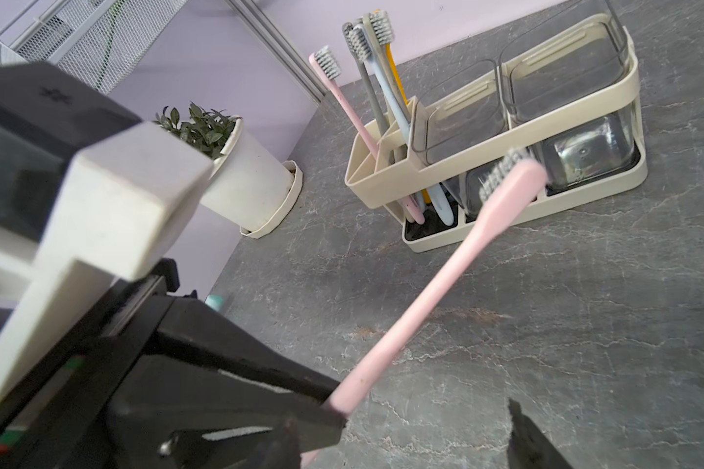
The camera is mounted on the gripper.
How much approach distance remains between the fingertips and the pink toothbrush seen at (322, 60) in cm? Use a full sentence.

The axial distance from the jaws to the pink toothbrush seen at (322, 60) is 21 centimeters.

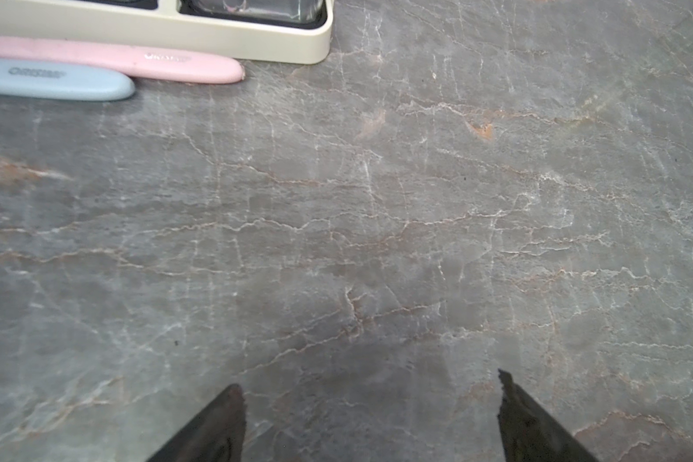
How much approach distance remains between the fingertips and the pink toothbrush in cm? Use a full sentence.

The axial distance from the jaws to the pink toothbrush is 9 centimeters.

